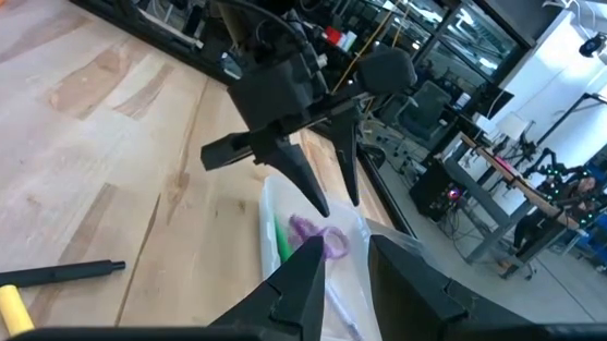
Need to align with the yellow marker at (9, 300): what's my horizontal and vertical correction? Give it in millimeters. -> left 175 mm, down 62 mm
How far should the end effector advance along its axis to be level with the yellow marker at (9, 300)? Give it in millimeters. -> around 59 mm
